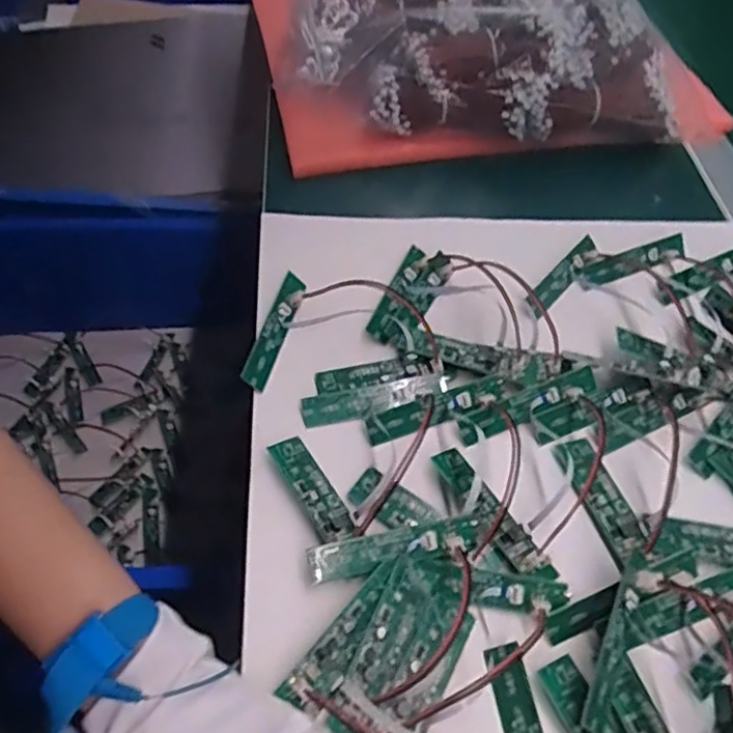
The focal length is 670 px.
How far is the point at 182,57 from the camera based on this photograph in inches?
40.72

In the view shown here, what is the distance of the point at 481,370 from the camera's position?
40.0 centimetres

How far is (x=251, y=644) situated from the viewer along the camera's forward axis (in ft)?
1.008

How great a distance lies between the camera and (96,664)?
0.261 m

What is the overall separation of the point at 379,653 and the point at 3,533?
17.2 centimetres

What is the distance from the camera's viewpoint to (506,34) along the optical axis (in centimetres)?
50.9

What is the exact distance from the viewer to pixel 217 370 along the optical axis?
82.6 centimetres

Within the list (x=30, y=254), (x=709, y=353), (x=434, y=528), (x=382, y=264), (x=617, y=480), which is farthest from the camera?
(x=30, y=254)

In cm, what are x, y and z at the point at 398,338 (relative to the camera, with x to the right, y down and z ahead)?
(2.0, -1.8, 42.4)

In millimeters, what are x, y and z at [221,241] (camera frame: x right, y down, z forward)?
(-181, -156, 823)

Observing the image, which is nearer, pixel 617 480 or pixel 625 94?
pixel 617 480

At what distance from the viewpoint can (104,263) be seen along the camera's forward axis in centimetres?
81.6

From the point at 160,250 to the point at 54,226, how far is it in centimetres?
12.3

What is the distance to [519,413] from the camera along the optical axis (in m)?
0.388

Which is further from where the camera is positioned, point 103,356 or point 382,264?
point 103,356

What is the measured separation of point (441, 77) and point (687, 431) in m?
0.320

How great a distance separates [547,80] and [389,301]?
9.15 inches

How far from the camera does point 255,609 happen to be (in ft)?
1.051

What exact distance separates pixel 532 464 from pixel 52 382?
645 mm

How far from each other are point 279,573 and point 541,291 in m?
0.252

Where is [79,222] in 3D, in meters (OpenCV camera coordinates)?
(-0.329, -0.165, 0.746)

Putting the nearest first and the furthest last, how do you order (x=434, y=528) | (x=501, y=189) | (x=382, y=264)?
1. (x=434, y=528)
2. (x=382, y=264)
3. (x=501, y=189)

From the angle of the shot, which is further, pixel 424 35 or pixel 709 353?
pixel 424 35
